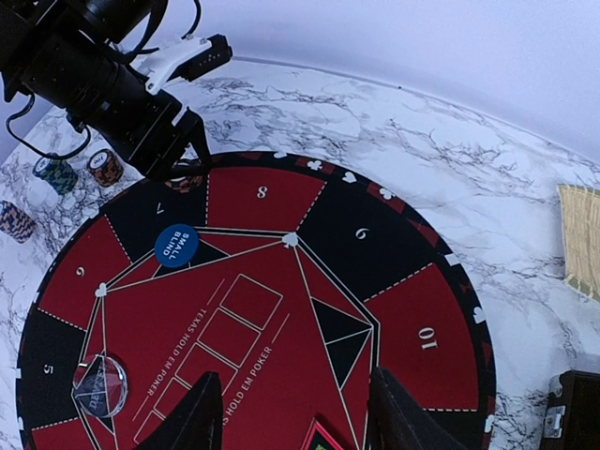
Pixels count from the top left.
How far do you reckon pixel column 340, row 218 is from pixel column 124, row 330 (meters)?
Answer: approximately 0.236 meters
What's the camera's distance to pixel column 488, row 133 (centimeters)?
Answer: approximately 35.9 centimeters
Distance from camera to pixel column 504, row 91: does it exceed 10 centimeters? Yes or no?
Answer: yes
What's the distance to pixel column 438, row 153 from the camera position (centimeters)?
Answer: approximately 34.8 centimeters
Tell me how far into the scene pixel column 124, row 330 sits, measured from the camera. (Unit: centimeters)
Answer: approximately 26.8 centimeters
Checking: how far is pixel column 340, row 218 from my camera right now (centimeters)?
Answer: approximately 31.0 centimeters
